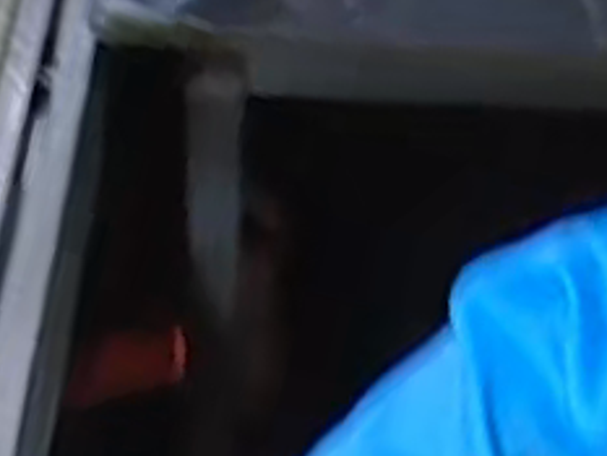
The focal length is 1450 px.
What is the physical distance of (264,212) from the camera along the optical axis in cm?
106.9

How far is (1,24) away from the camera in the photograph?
0.66 metres

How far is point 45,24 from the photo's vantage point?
2.215ft

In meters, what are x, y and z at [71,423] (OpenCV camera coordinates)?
(-0.165, 0.139, 1.029)

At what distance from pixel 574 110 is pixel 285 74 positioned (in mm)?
144

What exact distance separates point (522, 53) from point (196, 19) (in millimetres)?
146

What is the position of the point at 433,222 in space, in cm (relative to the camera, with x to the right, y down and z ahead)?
(9.7, -0.4, 108.2)

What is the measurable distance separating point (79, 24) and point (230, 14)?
0.230 ft

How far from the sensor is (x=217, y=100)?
2.273ft

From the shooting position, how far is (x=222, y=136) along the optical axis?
2.343 feet

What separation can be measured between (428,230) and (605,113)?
0.39 metres

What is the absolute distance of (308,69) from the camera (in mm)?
665

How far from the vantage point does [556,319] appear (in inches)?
14.89

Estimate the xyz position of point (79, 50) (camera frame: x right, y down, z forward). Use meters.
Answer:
(-0.102, -0.081, 0.653)

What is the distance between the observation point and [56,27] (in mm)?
677

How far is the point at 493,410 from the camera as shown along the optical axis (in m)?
0.38
